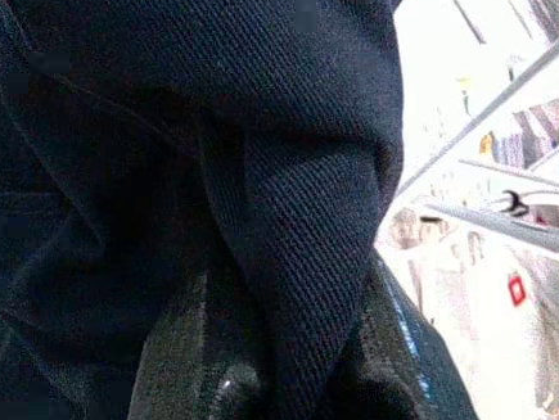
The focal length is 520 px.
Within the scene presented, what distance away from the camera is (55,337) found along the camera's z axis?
0.104 metres

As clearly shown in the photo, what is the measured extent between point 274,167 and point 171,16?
2.2 centimetres

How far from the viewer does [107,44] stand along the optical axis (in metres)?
0.064

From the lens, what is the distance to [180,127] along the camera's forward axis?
7.5cm

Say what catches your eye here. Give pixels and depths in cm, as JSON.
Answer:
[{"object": "dark twill", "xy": [184, 102], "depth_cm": 7.1}]

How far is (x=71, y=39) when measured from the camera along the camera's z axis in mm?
65

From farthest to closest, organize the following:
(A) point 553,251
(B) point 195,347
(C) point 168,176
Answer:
(A) point 553,251 > (C) point 168,176 > (B) point 195,347

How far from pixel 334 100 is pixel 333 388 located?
0.034 m

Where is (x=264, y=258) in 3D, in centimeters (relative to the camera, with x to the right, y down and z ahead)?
(-0.2, 0.6, 6.3)

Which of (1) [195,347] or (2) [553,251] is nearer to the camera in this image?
(1) [195,347]

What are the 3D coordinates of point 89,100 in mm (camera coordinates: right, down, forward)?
(-31, -18, 83)

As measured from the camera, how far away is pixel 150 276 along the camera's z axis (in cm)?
10.0

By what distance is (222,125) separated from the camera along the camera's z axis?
0.226ft

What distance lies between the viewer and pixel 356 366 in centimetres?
6.0

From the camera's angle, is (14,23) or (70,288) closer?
(14,23)

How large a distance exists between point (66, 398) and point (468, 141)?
2.243ft

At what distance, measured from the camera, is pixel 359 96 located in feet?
0.221

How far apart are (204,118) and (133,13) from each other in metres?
0.016
